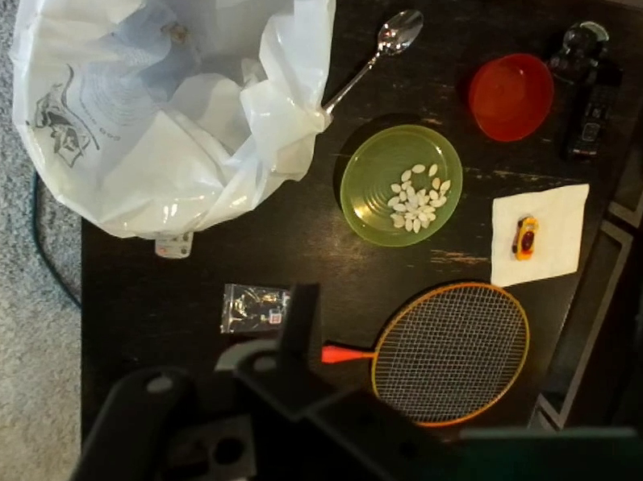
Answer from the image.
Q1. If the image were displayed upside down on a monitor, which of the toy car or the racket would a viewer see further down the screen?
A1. the toy car

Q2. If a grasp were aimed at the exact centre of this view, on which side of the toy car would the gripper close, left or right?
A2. left

